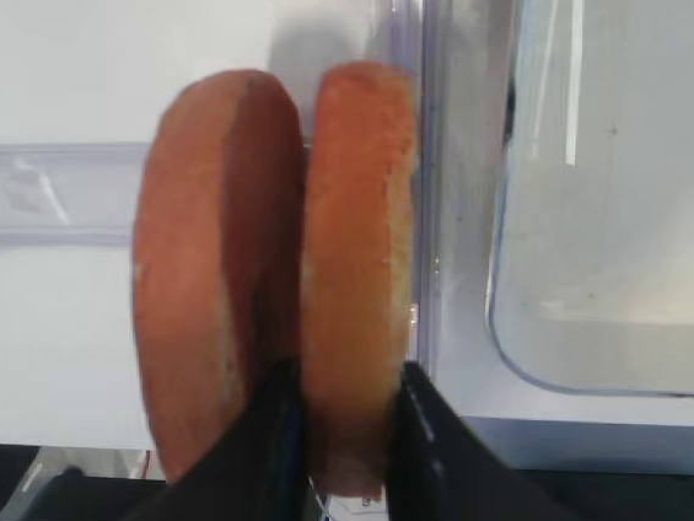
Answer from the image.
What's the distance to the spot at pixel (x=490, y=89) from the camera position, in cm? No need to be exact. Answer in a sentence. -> The spot at pixel (x=490, y=89) has a depth from the camera of 17 cm.
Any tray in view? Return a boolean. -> True
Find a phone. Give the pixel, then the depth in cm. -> I don't see any phone in this image.
